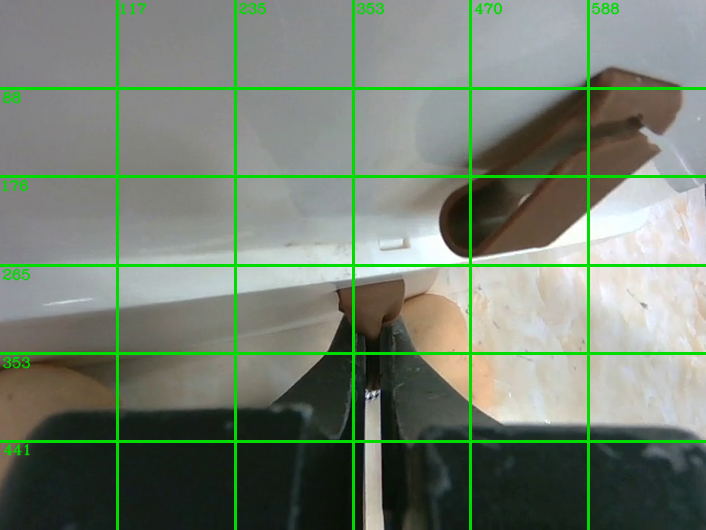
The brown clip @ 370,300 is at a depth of 119mm.
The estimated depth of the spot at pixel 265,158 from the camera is 69mm.
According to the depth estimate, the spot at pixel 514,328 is 235mm from the camera.
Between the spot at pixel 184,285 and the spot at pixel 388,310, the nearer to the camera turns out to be the spot at pixel 184,285.
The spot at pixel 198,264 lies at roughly 91mm from the camera.
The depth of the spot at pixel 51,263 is 80mm.
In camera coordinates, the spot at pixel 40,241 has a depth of 73mm.
